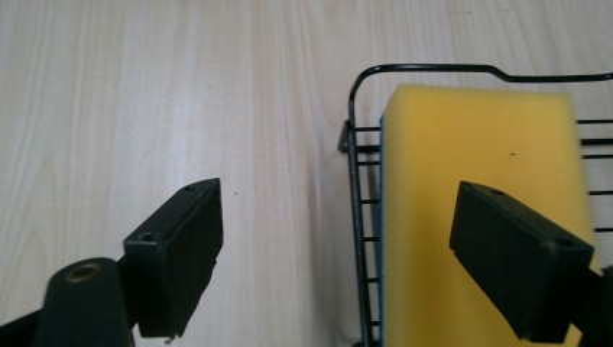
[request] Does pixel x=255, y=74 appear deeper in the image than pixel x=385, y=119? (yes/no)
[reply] yes
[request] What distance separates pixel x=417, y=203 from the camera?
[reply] 0.115 meters
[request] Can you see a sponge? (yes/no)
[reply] yes
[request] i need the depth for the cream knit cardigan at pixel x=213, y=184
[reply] cream knit cardigan not visible
